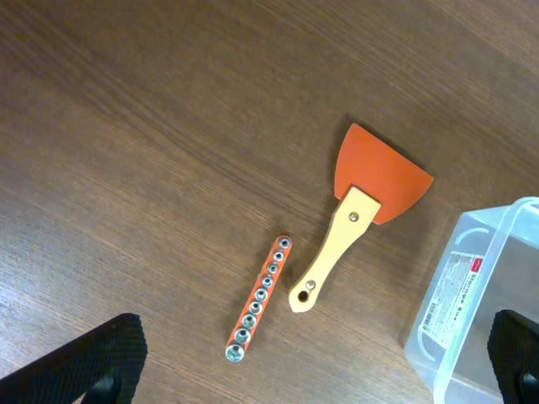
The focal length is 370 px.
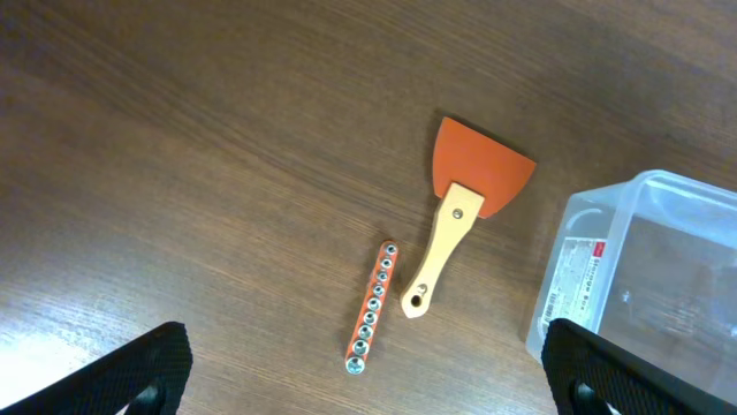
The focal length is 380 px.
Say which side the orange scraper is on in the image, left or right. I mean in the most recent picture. right
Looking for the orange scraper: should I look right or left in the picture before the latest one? right
